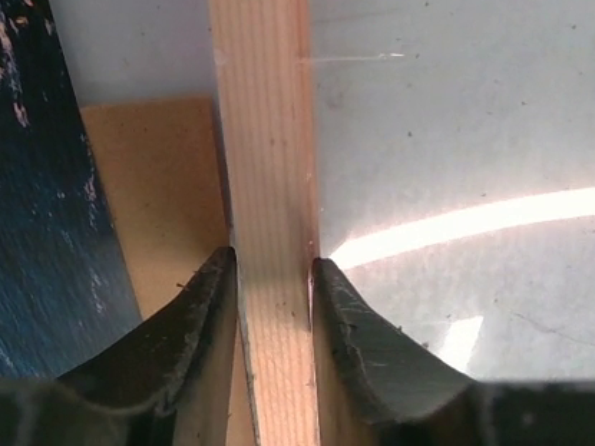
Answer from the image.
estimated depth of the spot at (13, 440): 3.3 centimetres.
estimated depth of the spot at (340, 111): 14.4 centimetres.
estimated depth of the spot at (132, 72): 13.2 centimetres.
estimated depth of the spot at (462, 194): 15.8 centimetres.
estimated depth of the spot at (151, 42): 13.0 centimetres.
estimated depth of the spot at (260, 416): 16.0 centimetres.
